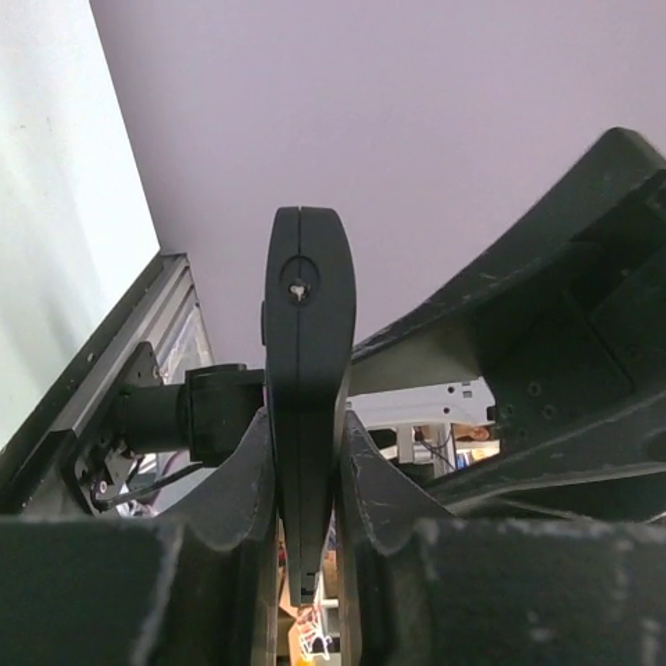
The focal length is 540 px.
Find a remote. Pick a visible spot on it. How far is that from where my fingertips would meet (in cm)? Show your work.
Where the fingertips would meet: pixel (310, 401), depth ≈ 14.9 cm
Remote: pixel (307, 305), depth ≈ 8.2 cm
Forward = object depth - fingertip depth = 8.2 - 14.9 = -6.7 cm
Right of the fingertips ≈ 0.0 cm
Down from the fingertips ≈ -2.2 cm
Straight-line distance = √(forward² + right² + down²) = √((-6.7)² + 0.0² + (-2.2)²) = 7.1 cm
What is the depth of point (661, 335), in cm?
14.9
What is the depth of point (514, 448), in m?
0.15
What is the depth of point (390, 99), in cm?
63.6
